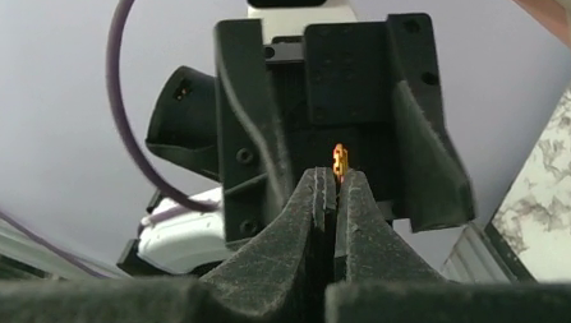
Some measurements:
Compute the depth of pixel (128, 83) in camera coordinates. 805 millimetres
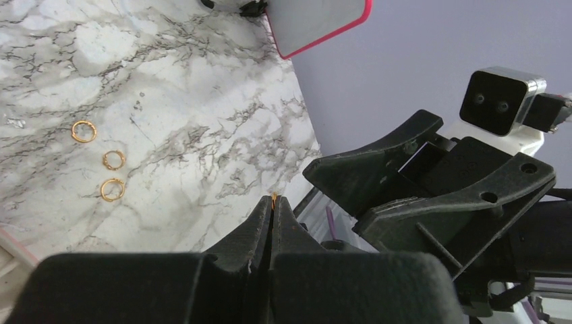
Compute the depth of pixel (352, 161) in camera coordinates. 187 millimetres
